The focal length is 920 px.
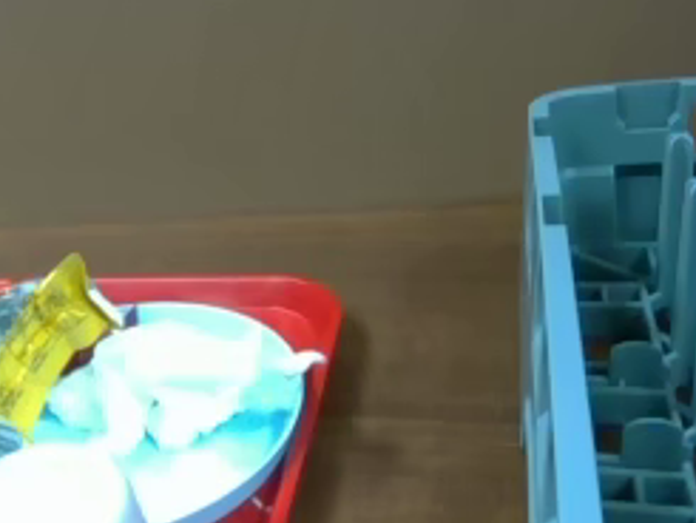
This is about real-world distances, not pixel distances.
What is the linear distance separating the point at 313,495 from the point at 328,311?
0.423 feet

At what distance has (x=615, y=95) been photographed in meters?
0.49

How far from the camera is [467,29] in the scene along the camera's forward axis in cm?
57.9

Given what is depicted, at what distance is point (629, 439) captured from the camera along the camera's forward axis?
361mm

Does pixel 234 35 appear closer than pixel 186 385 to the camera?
No

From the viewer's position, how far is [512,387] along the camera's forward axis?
44.1 centimetres

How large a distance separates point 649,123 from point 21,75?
40.0cm

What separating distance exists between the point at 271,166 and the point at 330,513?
0.31m

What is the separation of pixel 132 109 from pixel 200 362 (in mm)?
283

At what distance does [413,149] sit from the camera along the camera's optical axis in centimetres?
61.7

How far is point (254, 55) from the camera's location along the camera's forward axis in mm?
598

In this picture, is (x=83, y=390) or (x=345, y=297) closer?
(x=83, y=390)

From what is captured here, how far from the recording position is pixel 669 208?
1.498 feet

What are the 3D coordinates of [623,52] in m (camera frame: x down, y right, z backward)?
(-0.122, 0.156, -0.578)

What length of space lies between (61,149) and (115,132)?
4.5 centimetres

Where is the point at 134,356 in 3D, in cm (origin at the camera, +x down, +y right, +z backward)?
(4.2, -9.4, -39.9)

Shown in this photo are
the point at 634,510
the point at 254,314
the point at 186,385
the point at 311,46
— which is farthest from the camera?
the point at 311,46

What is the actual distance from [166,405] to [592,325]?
0.21 metres

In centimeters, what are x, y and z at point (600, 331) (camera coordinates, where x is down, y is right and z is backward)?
(3.3, 11.6, -46.8)

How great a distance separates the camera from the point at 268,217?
0.64 meters

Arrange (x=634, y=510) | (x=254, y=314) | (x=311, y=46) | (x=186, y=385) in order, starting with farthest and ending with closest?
1. (x=311, y=46)
2. (x=254, y=314)
3. (x=186, y=385)
4. (x=634, y=510)

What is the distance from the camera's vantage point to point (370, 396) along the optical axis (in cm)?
44.3

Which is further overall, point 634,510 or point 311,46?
point 311,46
